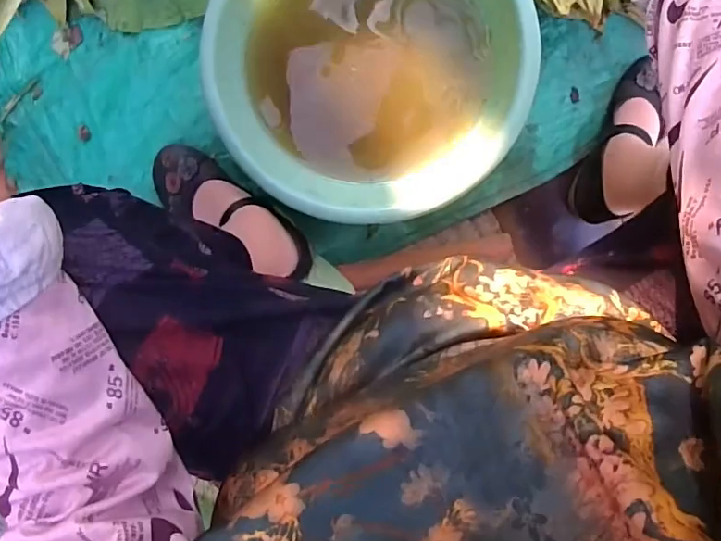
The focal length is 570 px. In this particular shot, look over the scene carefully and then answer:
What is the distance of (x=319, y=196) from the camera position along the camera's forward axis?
0.610 metres

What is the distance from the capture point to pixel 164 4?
23.73 inches

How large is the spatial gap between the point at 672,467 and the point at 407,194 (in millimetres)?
454

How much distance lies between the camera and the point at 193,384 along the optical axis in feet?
1.120

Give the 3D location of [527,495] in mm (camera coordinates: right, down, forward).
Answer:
(63, 89, 204)

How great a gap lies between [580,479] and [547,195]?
0.521m

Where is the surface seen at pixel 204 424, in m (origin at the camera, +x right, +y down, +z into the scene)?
(-0.104, 0.100, 0.352)

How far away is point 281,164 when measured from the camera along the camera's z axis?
62.2 centimetres

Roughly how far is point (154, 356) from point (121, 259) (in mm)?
60

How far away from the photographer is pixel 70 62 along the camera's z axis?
2.103 ft

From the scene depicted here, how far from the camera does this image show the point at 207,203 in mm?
632

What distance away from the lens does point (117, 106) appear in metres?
0.658

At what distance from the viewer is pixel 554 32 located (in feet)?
2.033

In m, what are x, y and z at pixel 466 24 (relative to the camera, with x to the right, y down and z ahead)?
(0.111, -0.271, 0.578)

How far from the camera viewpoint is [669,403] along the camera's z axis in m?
0.187

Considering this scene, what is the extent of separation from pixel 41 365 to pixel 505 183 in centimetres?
54.3
